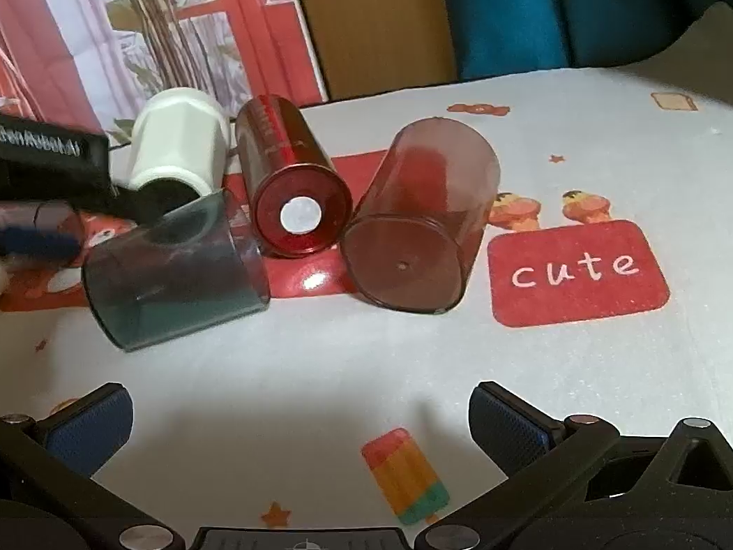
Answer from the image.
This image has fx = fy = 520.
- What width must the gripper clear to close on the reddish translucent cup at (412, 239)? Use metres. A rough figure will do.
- Around 0.06 metres.
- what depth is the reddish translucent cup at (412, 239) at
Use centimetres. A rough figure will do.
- Around 23 centimetres.
